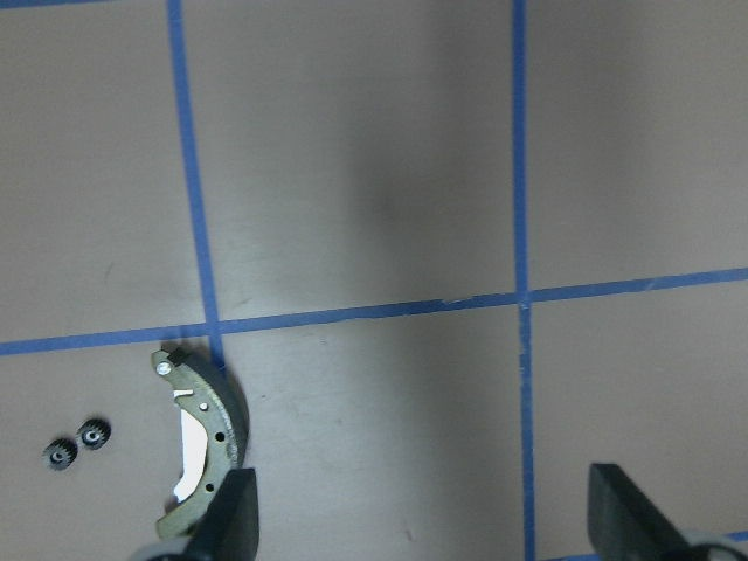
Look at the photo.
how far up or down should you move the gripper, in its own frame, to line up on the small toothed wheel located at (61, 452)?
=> 10.0 cm down.
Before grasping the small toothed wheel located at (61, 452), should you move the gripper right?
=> no
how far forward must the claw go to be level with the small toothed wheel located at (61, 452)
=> 23.9 cm forward.
